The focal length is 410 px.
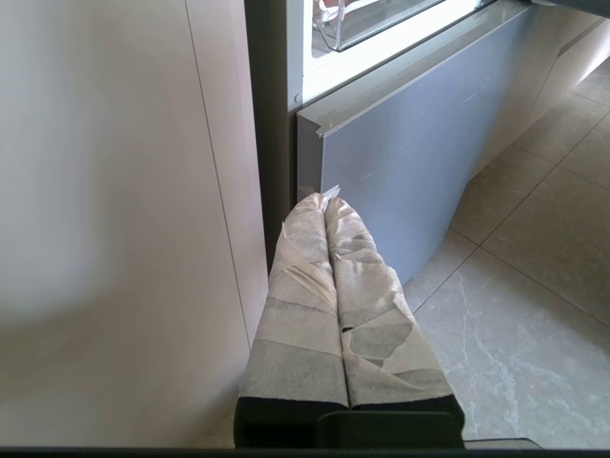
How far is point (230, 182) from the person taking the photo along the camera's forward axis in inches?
21.37

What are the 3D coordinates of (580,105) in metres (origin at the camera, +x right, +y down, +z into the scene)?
(1.259, -0.564, 1.979)

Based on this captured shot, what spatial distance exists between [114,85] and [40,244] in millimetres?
163

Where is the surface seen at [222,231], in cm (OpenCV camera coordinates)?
(-11.7, 0.3, 58.6)

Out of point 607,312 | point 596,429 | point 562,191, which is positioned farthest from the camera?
point 562,191

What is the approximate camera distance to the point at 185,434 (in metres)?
0.886

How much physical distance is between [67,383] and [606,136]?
6.961 feet

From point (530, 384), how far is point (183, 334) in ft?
3.058

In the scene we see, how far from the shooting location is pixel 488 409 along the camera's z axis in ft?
3.493

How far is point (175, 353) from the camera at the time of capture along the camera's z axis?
2.186ft

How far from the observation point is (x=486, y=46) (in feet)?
2.330

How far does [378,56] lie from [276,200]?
24.9 centimetres

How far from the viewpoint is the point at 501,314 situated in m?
1.243

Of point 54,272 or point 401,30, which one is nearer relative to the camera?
point 54,272

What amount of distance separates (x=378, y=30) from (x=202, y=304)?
0.466 meters

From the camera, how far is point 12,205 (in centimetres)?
34.2

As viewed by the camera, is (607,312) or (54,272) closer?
(54,272)

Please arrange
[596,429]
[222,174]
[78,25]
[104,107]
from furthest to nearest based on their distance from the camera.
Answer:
[596,429] → [222,174] → [104,107] → [78,25]

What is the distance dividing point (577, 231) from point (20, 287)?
1.613 meters

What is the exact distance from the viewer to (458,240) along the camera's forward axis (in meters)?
1.429

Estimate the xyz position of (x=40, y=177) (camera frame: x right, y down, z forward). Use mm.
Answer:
(-226, -44, 347)

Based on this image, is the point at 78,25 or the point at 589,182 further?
the point at 589,182

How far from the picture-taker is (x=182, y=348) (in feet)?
2.218
